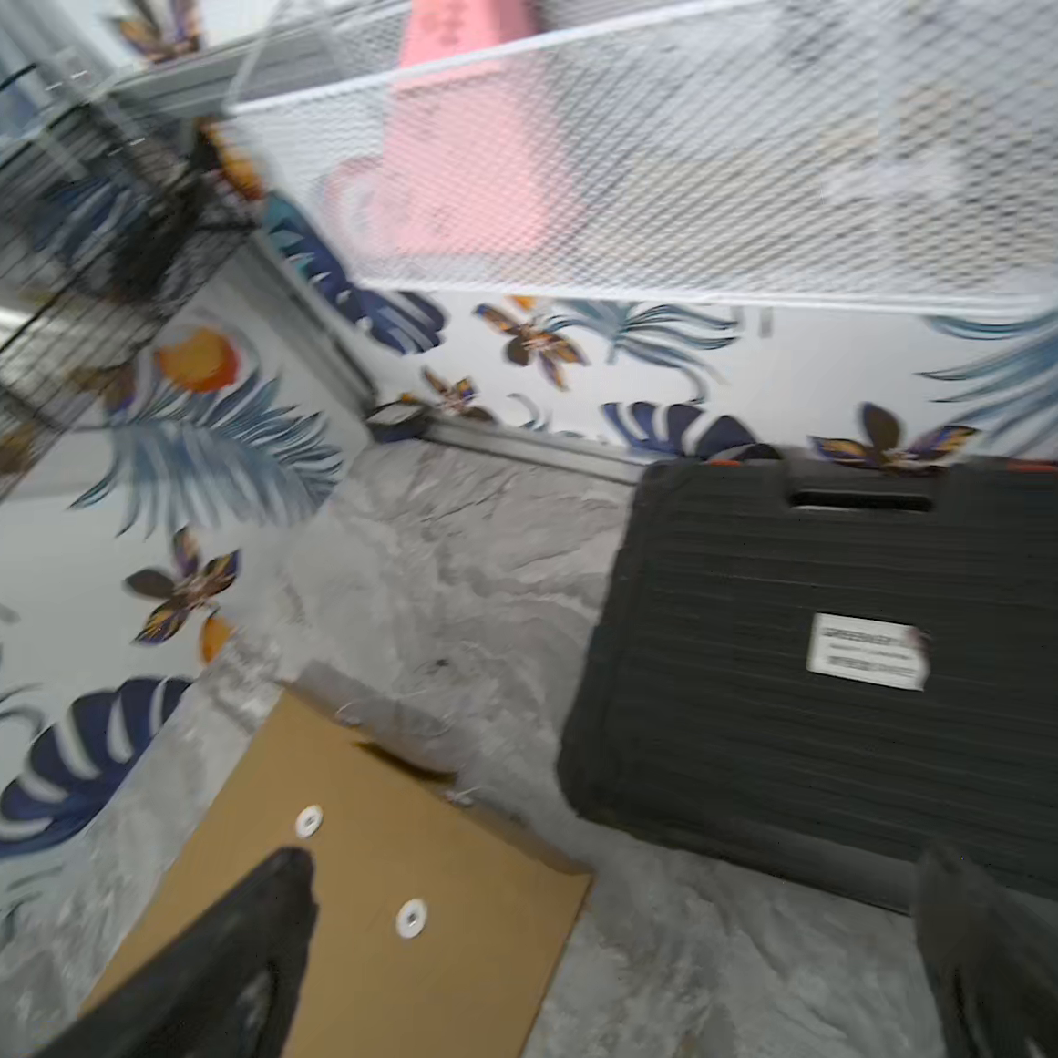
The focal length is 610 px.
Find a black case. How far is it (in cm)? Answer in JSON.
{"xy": [1042, 757], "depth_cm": 34.0}
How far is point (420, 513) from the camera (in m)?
0.724
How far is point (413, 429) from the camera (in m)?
0.811
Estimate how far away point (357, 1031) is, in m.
0.448
